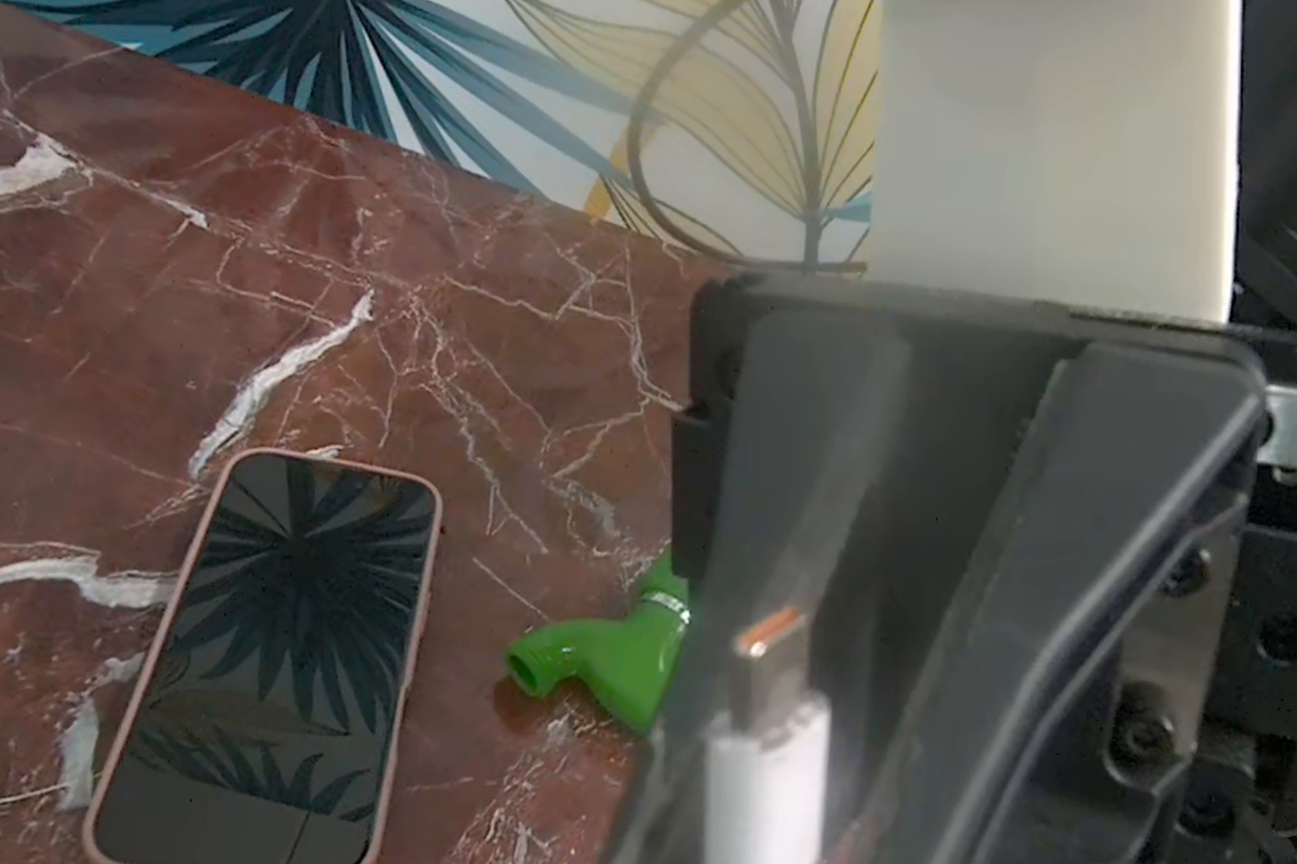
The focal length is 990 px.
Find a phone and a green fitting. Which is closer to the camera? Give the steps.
Phone: at (271, 689), depth ≈ 30.1 cm
Green fitting: at (603, 656), depth ≈ 33.7 cm
Comparison: 30.1 < 33.7
Closer to the camera: phone
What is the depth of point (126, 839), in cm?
26.1
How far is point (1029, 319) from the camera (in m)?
0.124
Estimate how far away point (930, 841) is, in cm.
7.7
